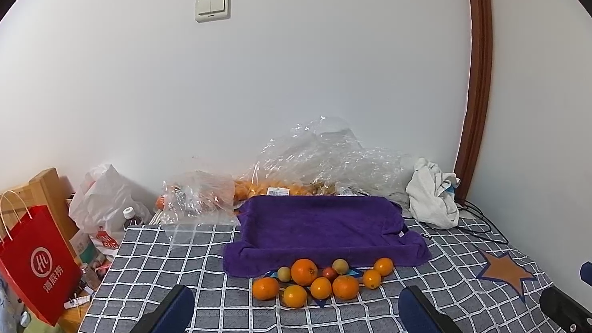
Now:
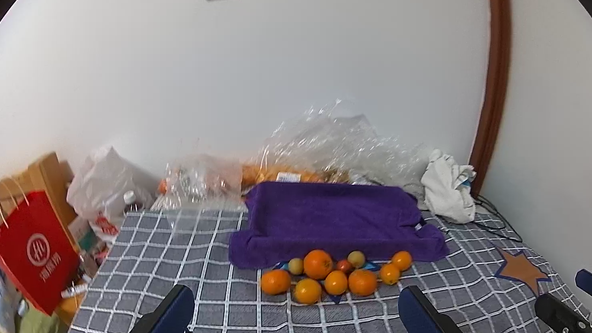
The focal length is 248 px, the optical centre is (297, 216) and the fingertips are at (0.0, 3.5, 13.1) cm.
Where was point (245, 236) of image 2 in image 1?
[237, 247]
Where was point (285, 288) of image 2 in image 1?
[274, 294]
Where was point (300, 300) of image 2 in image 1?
[287, 304]
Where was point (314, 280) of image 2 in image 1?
[300, 286]
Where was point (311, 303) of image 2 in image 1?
[297, 307]
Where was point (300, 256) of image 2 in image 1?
[287, 265]
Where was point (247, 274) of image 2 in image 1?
[240, 282]
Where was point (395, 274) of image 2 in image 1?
[377, 279]
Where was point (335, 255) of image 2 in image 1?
[320, 263]
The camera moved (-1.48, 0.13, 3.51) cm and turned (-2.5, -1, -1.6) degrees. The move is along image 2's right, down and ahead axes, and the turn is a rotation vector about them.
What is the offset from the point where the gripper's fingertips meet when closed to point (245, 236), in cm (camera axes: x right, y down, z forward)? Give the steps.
In image 1: (237, 247)
Lens distortion: small
Corrected for the turn = (237, 247) rotated by (2.5, 1, 1.6) degrees = (241, 234)
Shift in x = 241 - 245 = -4 px, too small to triangulate
Estimated depth ~ 37.0 cm
Right of the camera ~ -8.0 cm
Down from the camera ~ 3.1 cm
Offset = (right, down, depth) - fingertips = (-8.0, 3.1, 37.0) - (0.0, 3.5, 13.1) = (-8.0, -0.4, 23.9) cm
Between the fingers? no
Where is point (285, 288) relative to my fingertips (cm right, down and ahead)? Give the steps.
In image 1: (274, 294)
Lens distortion: small
Corrected for the turn = (274, 294) rotated by (2.5, 1, 1.6) degrees = (277, 282)
Shift in x = 277 - 285 = -8 px, too small to triangulate
Estimated depth ~ 31.9 cm
Right of the camera ~ -1.7 cm
Down from the camera ~ 9.6 cm
Offset = (right, down, depth) - fingertips = (-1.7, 9.6, 31.9) - (0.0, 3.5, 13.1) = (-1.7, 6.1, 18.8) cm
Between the fingers? no
